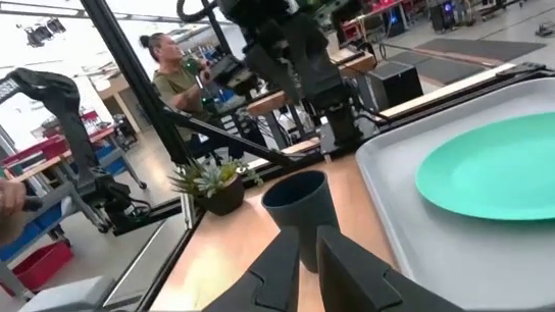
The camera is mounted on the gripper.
Operator: how far is the plate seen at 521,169 off the gripper centerline, left or right?
Robot: Right: 11.2 inches.
Operator: Along the approach direction, how far is the cup past the fingertips?
Robot: 8.9 inches.
Operator: Is the robot's tool lined up with the cup, allowing 1 inch of error? True or false?
Robot: False.
Operator: What is the tray seen at 494,264's position relative to the fingertips, in the tool frame?
Robot: Right: 7.3 inches, down: 4.7 inches, forward: 6.3 inches.
